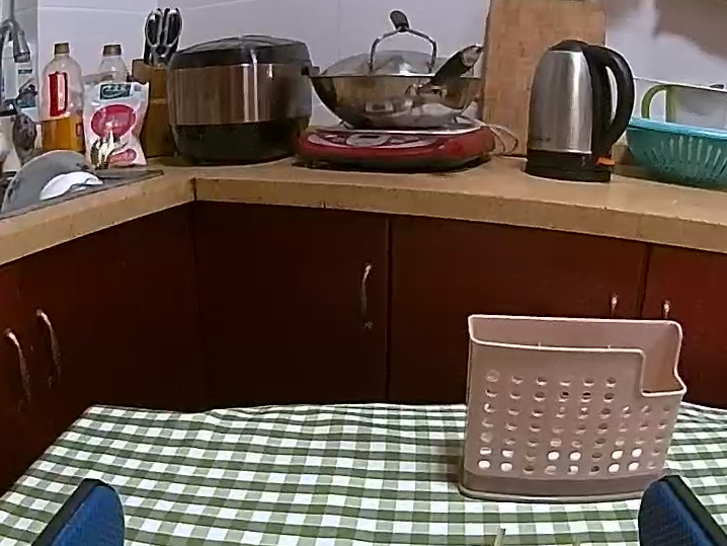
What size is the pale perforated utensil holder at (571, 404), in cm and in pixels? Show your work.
Physical span ≈ 15.6 cm
Opposite edges: (570, 498), (577, 318)
Apparent span = √((577 - 570)² + (498 - 318)²) = 180 px
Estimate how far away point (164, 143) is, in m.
1.25
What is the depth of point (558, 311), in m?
0.85
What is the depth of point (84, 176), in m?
0.94
